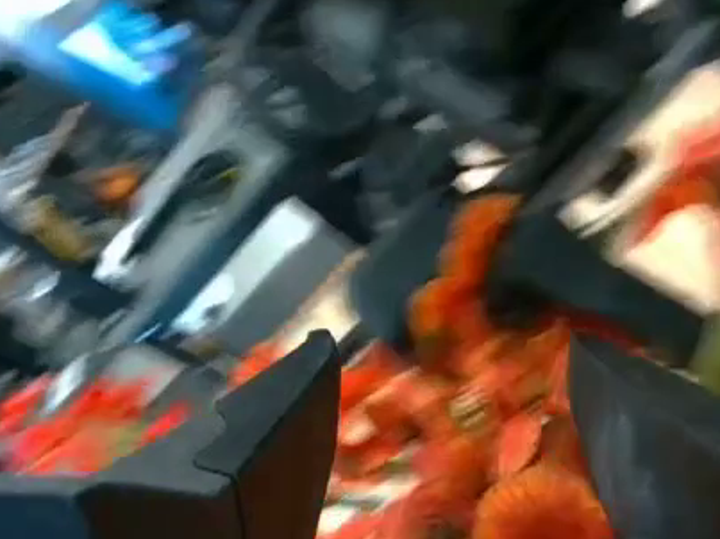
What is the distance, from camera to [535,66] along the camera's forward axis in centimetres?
14.6

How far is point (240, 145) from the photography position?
986 millimetres

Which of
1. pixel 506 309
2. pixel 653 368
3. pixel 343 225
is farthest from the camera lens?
pixel 343 225

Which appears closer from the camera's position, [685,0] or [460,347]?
[460,347]

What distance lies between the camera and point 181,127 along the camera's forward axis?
32.56 inches

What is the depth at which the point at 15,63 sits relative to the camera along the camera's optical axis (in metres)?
0.720

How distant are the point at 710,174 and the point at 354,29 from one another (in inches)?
4.74

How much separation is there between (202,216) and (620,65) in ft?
2.802

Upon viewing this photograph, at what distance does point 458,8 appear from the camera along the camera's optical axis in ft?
0.489

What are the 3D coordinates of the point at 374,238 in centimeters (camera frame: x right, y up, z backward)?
(2.5, 5.1, -93.3)

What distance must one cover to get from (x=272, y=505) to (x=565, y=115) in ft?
0.409

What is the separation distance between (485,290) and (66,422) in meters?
0.263

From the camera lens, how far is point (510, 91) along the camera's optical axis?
0.492 feet

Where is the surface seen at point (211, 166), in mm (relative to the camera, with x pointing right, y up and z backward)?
(-238, 166, -951)

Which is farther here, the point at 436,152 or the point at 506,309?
the point at 436,152

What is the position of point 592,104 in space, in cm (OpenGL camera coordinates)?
(6.2, 4.4, -14.8)

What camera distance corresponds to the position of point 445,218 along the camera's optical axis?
0.447 feet

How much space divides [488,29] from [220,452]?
0.123 metres

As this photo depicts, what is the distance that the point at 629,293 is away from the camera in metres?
0.127

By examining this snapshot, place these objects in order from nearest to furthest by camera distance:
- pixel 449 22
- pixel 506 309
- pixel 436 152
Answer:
pixel 506 309 → pixel 449 22 → pixel 436 152

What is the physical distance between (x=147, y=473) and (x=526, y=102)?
127 millimetres

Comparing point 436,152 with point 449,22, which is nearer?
point 449,22

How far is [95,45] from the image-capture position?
844 mm
